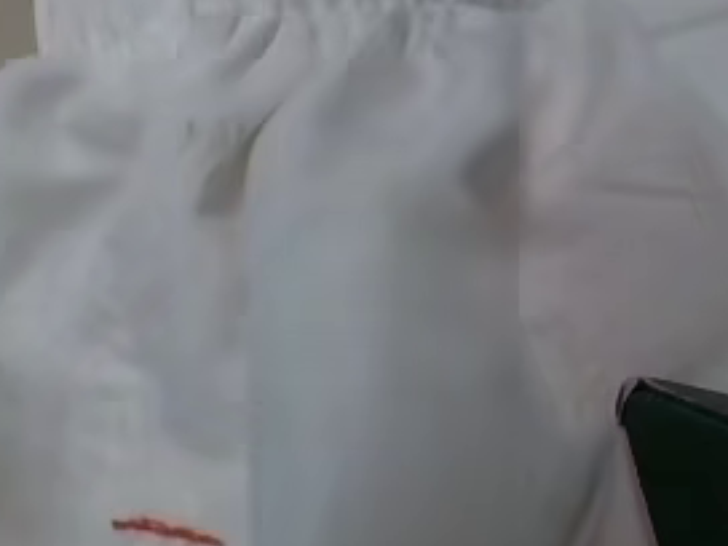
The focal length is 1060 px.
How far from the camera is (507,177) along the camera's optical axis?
120mm

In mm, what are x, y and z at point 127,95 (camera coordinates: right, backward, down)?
(-27, -120, -21)

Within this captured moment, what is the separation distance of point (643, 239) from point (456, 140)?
2.3 centimetres

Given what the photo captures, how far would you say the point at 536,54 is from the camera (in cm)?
13.0

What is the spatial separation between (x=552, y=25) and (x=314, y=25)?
0.030 m

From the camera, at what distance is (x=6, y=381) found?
106 millimetres

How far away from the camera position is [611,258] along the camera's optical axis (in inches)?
4.67

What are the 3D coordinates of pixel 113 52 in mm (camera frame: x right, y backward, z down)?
(-30, -125, -27)

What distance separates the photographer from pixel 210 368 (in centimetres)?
10.3

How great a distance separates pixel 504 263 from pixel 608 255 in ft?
0.040

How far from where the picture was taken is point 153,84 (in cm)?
12.1

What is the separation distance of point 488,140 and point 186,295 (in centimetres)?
3.8

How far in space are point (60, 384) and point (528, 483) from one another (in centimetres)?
4.7

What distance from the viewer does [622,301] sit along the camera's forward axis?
11.6 cm

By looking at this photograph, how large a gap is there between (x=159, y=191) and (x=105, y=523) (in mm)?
36

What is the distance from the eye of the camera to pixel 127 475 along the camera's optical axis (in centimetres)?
10.0

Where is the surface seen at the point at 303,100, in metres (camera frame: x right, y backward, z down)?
(-0.007, -0.118, -0.019)

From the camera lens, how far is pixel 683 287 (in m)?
0.120
